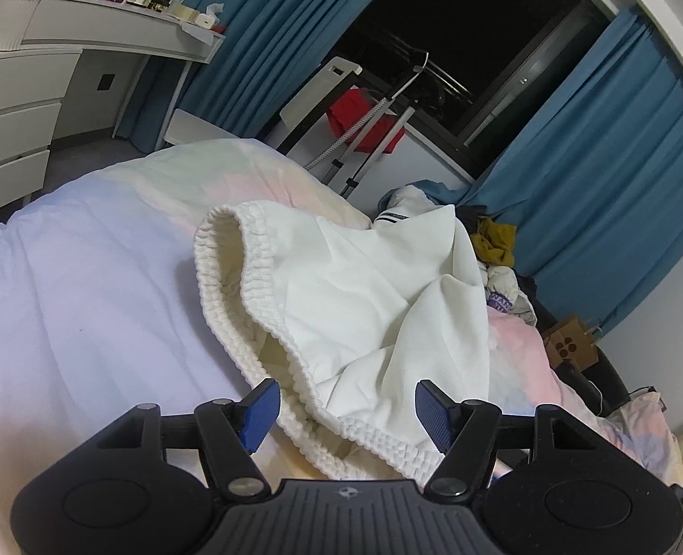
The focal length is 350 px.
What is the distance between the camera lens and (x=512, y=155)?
4.708ft

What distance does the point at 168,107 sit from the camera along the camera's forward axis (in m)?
1.485

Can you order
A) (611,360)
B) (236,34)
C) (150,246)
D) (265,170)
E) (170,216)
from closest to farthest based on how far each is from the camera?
(150,246) < (170,216) < (265,170) < (236,34) < (611,360)

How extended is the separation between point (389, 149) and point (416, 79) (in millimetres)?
417

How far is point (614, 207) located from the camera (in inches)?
59.16

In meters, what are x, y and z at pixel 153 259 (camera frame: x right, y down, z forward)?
(-0.162, -0.018, 0.266)

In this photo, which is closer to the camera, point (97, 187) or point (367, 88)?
point (97, 187)

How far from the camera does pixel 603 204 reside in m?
1.551

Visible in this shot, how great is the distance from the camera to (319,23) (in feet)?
4.404

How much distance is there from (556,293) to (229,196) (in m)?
2.018

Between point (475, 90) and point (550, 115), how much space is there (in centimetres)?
45.2

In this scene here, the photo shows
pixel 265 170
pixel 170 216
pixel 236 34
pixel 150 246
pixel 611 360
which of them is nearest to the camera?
pixel 150 246

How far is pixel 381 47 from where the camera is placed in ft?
5.065

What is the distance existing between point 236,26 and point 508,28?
1456mm

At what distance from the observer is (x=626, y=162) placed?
140.3 centimetres

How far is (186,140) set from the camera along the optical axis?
1.095 metres

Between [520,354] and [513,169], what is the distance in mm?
1158

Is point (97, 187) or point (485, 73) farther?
point (485, 73)

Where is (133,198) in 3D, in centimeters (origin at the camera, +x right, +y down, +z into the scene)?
(-22.2, -8.8, 31.5)

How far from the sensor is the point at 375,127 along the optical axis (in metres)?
1.482

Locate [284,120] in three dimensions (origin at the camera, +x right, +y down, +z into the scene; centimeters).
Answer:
(-24.0, -66.6, 133.5)

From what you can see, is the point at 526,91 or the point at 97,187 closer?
the point at 97,187

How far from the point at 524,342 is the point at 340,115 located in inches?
46.56
